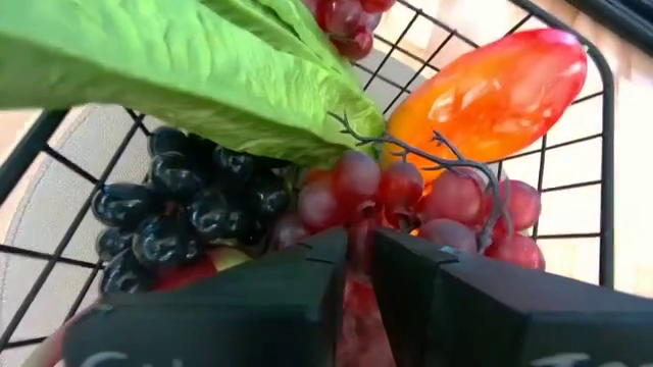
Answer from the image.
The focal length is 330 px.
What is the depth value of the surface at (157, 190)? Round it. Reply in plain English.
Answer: I'd estimate 12 centimeters.
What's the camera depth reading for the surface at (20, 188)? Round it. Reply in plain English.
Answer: Roughly 19 centimeters.
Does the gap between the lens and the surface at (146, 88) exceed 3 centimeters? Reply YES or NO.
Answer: YES.
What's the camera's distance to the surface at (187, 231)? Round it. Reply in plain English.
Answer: Maybe 12 centimeters.
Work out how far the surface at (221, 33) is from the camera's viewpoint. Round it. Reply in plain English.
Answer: That's 9 centimeters.
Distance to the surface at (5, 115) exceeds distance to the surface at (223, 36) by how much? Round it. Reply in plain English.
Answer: Depth difference is 11 centimeters.
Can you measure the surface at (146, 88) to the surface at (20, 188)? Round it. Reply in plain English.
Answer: approx 19 centimeters
